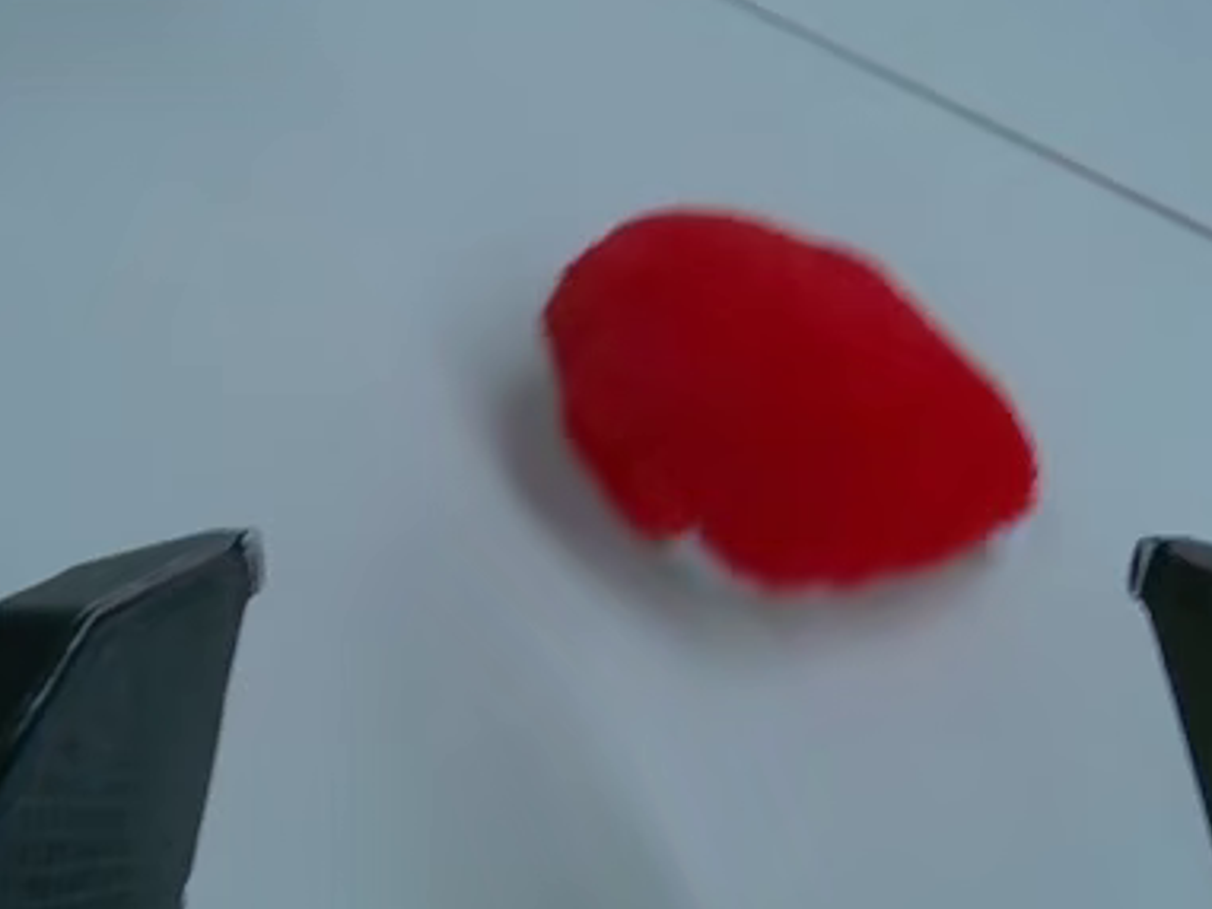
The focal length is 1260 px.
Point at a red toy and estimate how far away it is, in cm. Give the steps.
Location: (790, 395)
Edges: (600, 242), (928, 570)
Size in the image = √((928 - 600)² + (570 - 242)²) = 464 px
Physical size ≈ 6.9 cm
Depth = focal length · physical size / size in the image = 1260 · 6.9 / 464 = 18.7 cm
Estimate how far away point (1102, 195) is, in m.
0.290
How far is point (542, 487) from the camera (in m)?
0.195
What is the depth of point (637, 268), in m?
0.187
